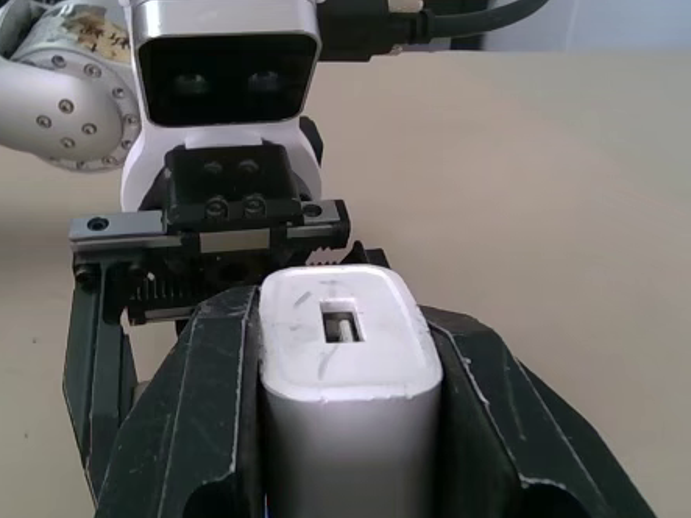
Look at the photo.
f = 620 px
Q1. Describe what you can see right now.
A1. My dark gripper fingers are closed around a white, rounded block-shaped object with a small rectangular opening in its end. Behind it are a white camera-like unit with a dark front, black mechanical parts and part of a white robot arm. A plain beige surface fills most of the background.

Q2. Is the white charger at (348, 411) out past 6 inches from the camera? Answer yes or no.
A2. no

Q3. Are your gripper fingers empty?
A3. No, they are holding a white object with rounded edges.

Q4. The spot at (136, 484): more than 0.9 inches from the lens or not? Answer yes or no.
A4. yes

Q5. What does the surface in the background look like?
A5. It is a plain, mostly bare beige surface.

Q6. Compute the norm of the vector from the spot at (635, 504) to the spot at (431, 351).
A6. Between the spot at (635, 504) and the spot at (431, 351), the distance is 1.1 inches.

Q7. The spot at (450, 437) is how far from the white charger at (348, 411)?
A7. The distance separating the white charger at (348, 411) and the spot at (450, 437) is roughly 0.5 inches.

